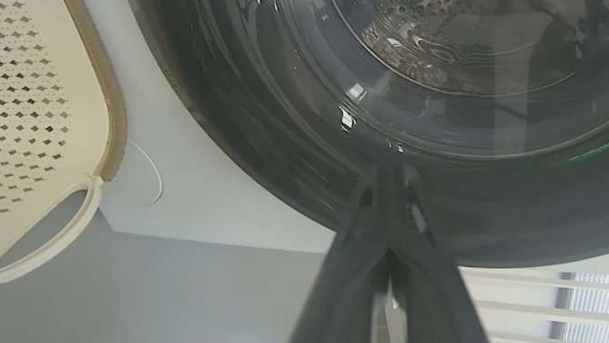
Give the depth of the surface at (x=112, y=205) relative to the camera. [millimetres]
578

Depth of the surface at (x=551, y=138) from the viewer? [millimetres]
307

In this picture, how far from the camera is the surface at (x=35, y=208)? [millimetres]
384

How far back from the lens is the surface at (x=303, y=159)? [millimetres]
376

Guess how far the surface at (x=15, y=224) is from the lens. [millimetres]
373

What's the camera's distance to the surface at (x=464, y=158)? [millimetres]
338

What's the range from the camera to the surface at (x=315, y=112)? [millimetres]
354

